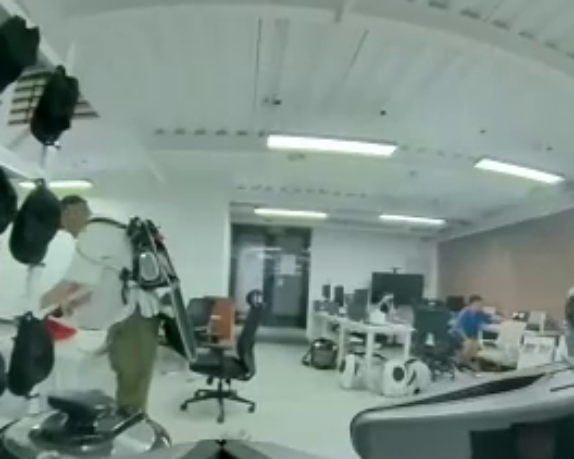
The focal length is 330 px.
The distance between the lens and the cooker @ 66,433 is 30 centimetres.
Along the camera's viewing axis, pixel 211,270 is 452 centimetres out.
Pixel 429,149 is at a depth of 398 centimetres.
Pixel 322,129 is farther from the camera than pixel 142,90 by 88 centimetres.
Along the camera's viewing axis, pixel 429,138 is 370 centimetres out.
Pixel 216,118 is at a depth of 336 centimetres.
